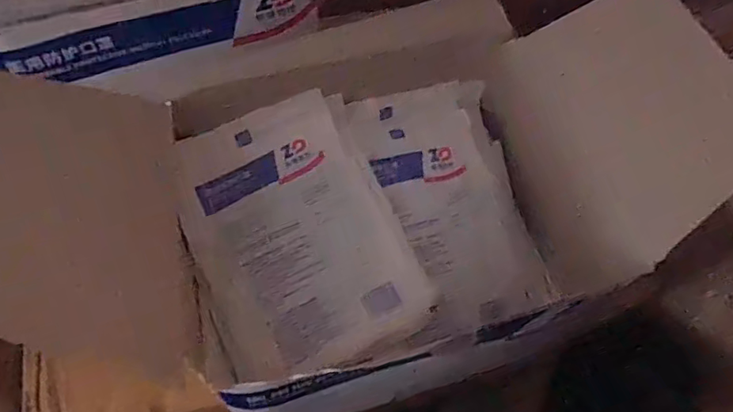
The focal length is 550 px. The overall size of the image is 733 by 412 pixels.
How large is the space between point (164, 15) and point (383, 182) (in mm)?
212

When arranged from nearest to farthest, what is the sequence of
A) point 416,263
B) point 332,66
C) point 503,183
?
1. point 416,263
2. point 503,183
3. point 332,66

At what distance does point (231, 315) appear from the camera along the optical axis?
362 mm

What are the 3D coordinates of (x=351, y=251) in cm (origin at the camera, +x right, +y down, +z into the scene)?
(-1.0, 3.1, 37.5)

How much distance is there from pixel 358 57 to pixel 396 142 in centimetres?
11.8

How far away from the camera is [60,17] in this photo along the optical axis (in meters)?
0.385

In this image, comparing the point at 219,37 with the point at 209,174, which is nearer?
the point at 209,174

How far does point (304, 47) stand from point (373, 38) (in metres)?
0.063

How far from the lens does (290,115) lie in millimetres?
400

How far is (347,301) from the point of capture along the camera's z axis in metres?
0.362

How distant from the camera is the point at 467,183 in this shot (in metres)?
0.425

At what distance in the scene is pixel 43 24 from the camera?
0.384m

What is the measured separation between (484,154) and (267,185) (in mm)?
176

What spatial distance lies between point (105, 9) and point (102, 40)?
0.029m

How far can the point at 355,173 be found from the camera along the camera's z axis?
39.9 cm

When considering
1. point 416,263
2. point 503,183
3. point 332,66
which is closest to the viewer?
point 416,263

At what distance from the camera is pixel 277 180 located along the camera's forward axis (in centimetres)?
39.4

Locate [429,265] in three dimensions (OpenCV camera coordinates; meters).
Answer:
(0.044, 0.042, 0.385)

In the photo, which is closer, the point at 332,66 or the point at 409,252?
the point at 409,252

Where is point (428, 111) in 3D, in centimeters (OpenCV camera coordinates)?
(5.1, -7.7, 44.5)

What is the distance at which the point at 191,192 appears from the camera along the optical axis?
38.6cm

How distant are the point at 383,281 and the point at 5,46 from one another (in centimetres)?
31.4
